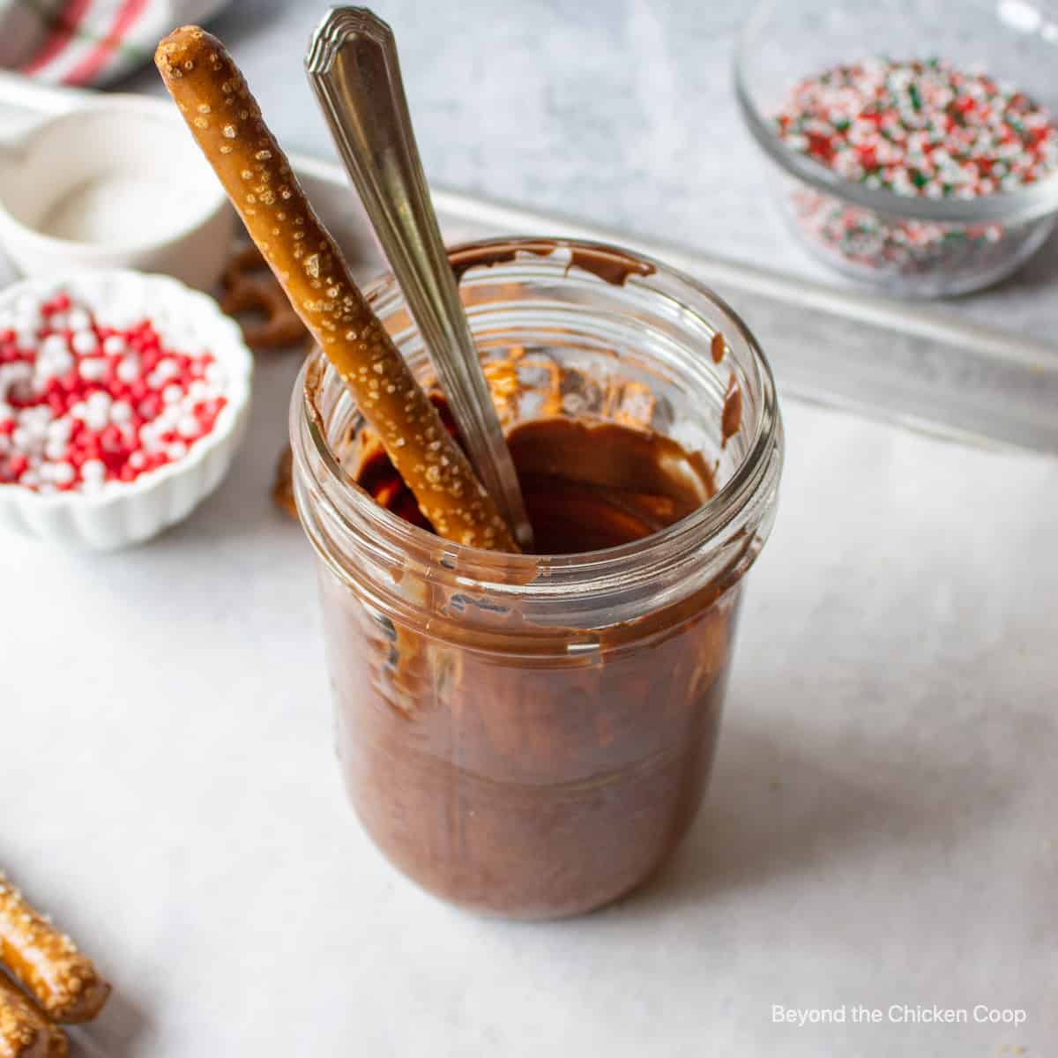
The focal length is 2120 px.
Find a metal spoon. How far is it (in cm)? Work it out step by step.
Pixel: (411, 227)
Edge pixels: (334, 7), (525, 549)
Apparent size = sqrt((525 - 334)^2 + (549 - 7)^2) = 575 px
Actual size: about 9.4 cm
Depth = focal length * actual size / apparent size = 2120 * 9.4 / 575 = 34.7 cm
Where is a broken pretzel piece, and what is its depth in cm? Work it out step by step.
Pixel: (260, 301)
Edge pixels: (233, 256), (286, 348)
Apparent size = sqrt((286 - 233)^2 + (348 - 256)^2) = 106 px
Actual size: about 2.8 cm
Depth = focal length * actual size / apparent size = 2120 * 2.8 / 106 = 56.0 cm
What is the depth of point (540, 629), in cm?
36.5
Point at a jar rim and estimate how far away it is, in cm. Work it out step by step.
Pixel: (578, 562)
Edge pixels: (300, 460), (778, 430)
Apparent size = sqrt((778 - 300)^2 + (460 - 430)^2) = 479 px
Actual size: about 8.3 cm
Depth = focal length * actual size / apparent size = 2120 * 8.3 / 479 = 36.7 cm
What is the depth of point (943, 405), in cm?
55.9
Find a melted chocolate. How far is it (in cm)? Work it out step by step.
Pixel: (576, 482)
Edge pixels: (356, 476), (712, 486)
Apparent size = sqrt((712 - 356)^2 + (486 - 476)^2) = 356 px
Actual size: about 7.1 cm
Depth = focal length * actual size / apparent size = 2120 * 7.1 / 356 = 42.3 cm
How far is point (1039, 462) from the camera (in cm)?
53.6
